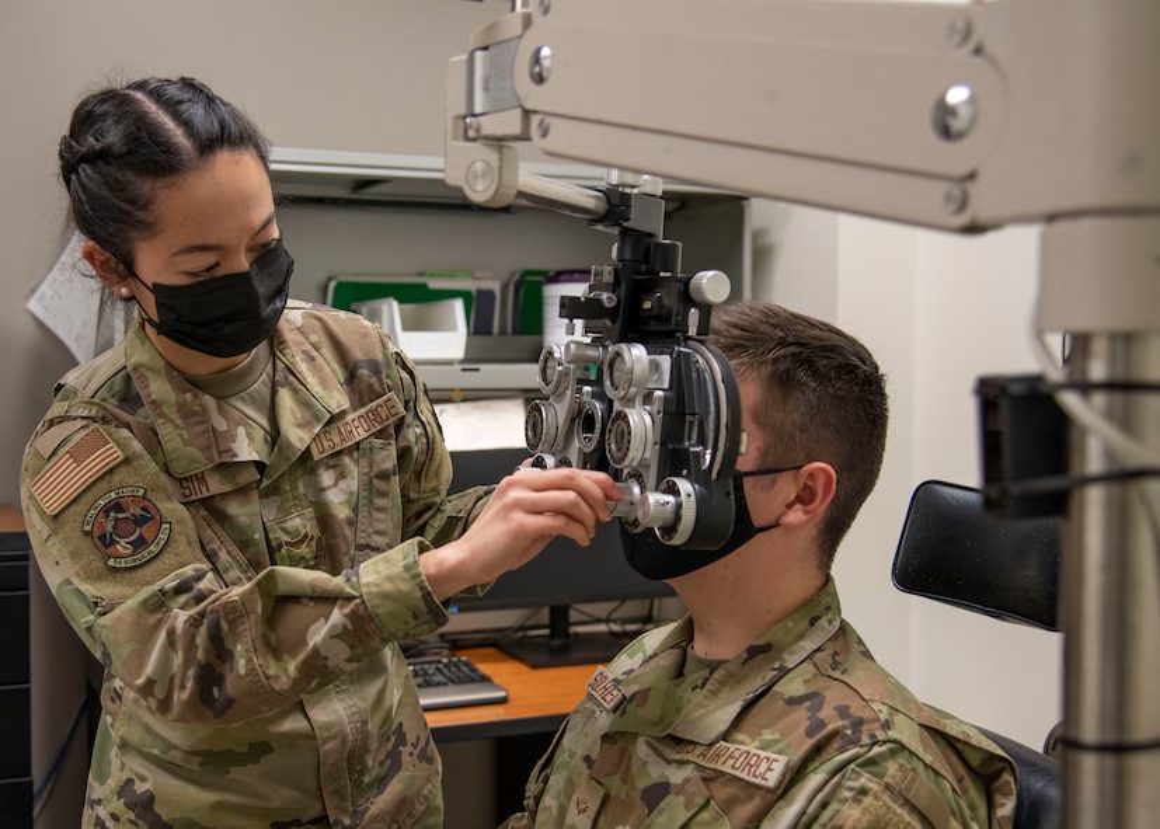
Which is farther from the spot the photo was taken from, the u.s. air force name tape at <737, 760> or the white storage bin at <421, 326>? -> white storage bin
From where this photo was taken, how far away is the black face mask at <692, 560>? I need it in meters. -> 1.707
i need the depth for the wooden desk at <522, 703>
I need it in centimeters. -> 245.9
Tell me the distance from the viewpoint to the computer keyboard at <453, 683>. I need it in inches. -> 98.0
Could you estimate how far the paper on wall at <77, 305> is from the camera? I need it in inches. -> 98.6
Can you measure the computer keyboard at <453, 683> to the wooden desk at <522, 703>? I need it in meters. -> 0.102
